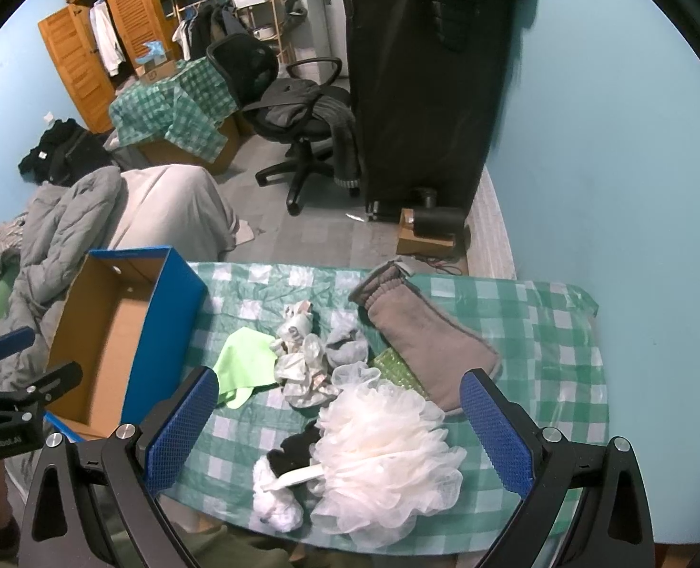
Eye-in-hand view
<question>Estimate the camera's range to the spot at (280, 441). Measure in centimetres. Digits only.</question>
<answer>33.4</answer>
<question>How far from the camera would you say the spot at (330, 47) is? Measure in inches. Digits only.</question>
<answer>82.5</answer>
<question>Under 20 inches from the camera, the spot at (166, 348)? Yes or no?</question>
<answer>yes</answer>
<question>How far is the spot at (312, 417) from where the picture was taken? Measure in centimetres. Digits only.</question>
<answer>34.8</answer>
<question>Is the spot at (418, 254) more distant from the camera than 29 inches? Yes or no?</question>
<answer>yes</answer>
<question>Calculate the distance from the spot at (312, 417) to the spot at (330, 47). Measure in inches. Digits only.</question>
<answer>116.7</answer>
